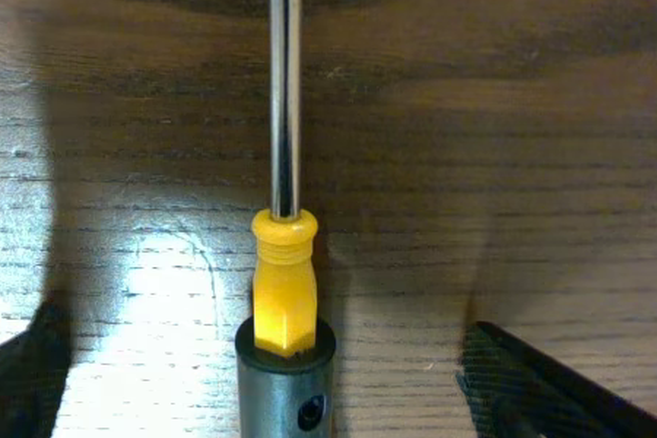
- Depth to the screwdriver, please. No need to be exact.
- 8 centimetres
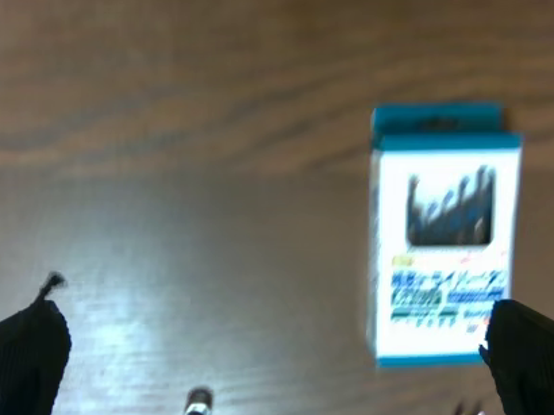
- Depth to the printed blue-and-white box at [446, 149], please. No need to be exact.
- 23 centimetres
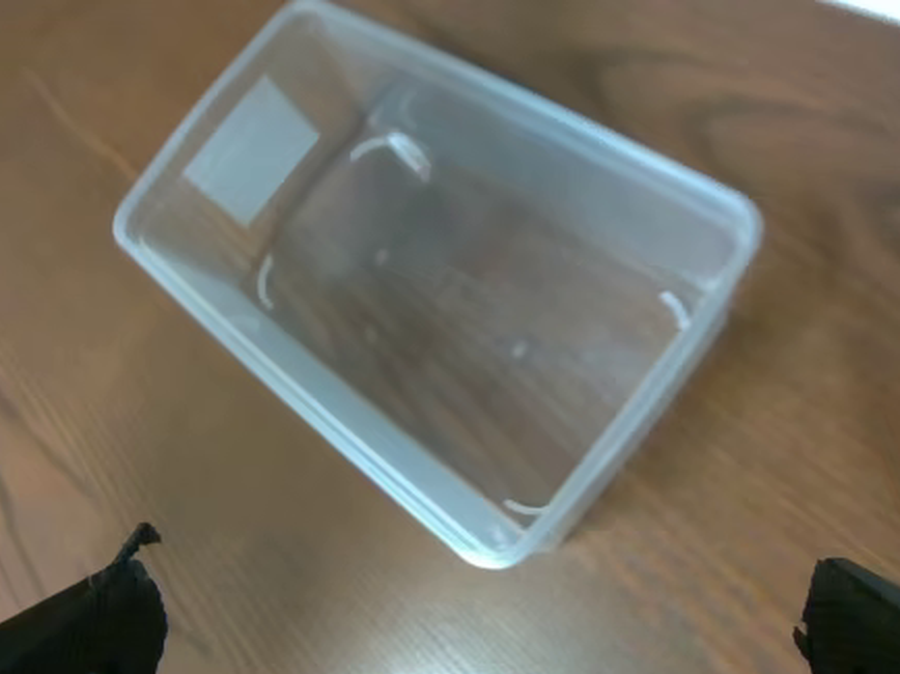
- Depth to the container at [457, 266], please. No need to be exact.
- 42 centimetres
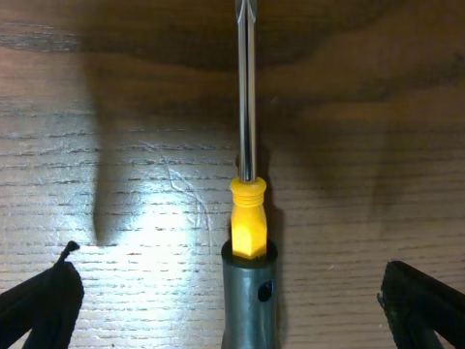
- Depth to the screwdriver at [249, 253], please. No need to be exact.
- 9 centimetres
